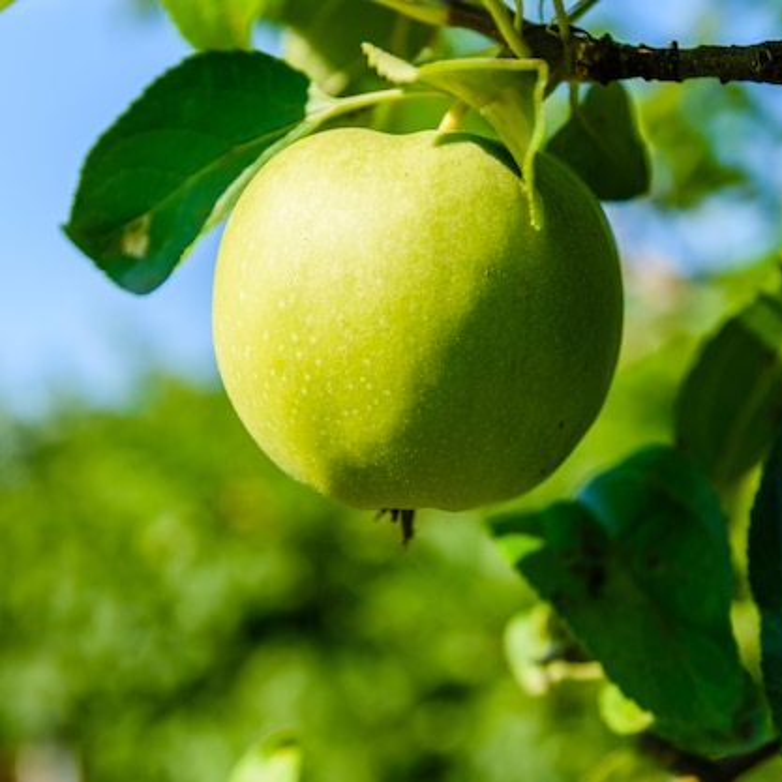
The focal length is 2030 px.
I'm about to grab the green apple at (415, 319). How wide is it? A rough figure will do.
Around 71 mm across.

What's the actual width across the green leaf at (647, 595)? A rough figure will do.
Around 38 mm across.

